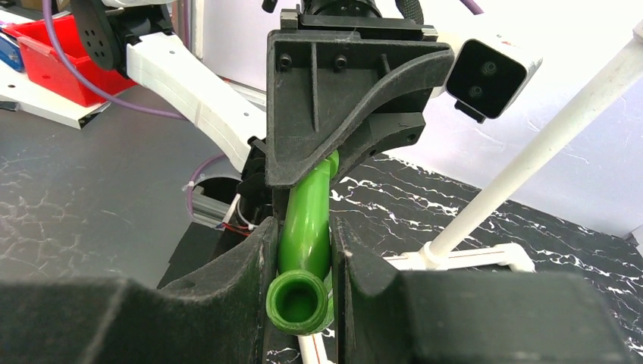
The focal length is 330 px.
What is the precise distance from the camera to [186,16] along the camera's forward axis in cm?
56.7

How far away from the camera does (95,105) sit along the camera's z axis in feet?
1.65

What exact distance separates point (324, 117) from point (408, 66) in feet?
0.17

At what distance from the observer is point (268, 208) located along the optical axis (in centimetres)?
38.8

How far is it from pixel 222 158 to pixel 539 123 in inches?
22.84

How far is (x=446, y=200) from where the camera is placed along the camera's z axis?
0.61 m

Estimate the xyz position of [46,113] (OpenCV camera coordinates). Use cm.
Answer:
(-39.8, -10.4, 46.9)

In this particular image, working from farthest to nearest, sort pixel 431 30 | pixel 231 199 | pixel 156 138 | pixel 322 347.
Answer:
1. pixel 156 138
2. pixel 231 199
3. pixel 322 347
4. pixel 431 30

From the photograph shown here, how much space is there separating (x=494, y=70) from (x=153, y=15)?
38.9cm

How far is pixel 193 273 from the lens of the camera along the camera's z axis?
82mm

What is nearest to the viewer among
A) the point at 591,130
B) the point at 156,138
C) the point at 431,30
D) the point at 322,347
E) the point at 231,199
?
the point at 431,30

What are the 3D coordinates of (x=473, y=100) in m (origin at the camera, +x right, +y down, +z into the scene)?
(0.099, -0.056, 0.215)

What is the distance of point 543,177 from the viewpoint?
69.4 cm

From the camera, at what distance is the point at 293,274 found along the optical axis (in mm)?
112

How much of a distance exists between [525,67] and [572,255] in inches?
22.94

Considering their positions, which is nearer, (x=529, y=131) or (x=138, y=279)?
(x=138, y=279)

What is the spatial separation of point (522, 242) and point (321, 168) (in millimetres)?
581

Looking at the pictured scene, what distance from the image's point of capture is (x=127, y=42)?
1.192 feet

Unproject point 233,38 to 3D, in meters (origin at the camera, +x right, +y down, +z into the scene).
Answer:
(-0.170, -0.281, 0.625)

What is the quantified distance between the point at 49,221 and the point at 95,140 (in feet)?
0.48

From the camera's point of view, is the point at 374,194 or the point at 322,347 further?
the point at 374,194

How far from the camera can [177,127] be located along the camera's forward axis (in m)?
0.54

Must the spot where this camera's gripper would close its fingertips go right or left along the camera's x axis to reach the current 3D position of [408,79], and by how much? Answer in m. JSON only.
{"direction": "right", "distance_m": 0.053}

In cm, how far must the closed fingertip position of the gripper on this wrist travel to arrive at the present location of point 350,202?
39.0

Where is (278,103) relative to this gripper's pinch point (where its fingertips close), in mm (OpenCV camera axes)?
(-13, -58, 12)

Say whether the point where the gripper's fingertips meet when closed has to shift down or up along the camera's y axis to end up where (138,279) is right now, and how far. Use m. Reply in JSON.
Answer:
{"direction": "down", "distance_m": 0.086}

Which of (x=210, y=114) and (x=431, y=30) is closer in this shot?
(x=431, y=30)
